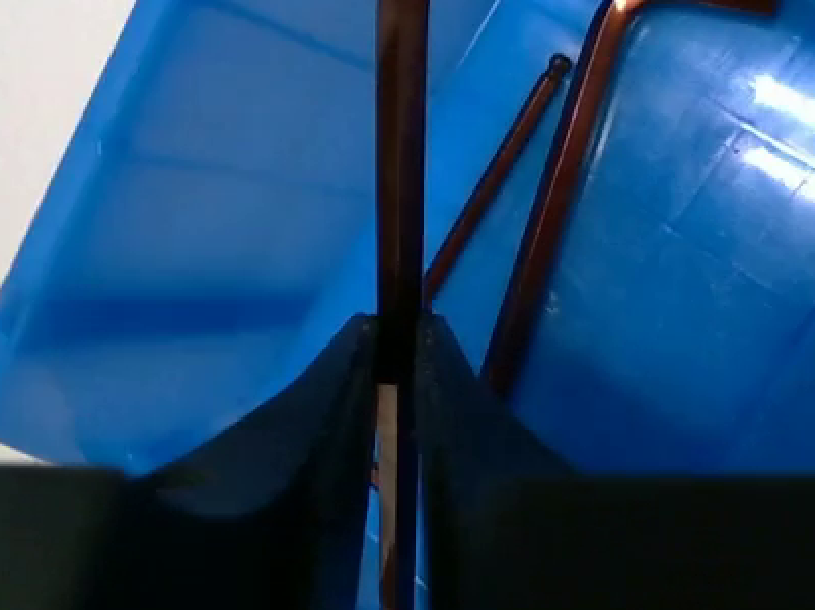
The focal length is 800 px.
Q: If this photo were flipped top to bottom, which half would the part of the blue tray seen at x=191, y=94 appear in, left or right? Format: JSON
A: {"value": "left"}
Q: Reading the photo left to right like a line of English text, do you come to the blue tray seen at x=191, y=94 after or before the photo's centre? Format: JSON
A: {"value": "before"}
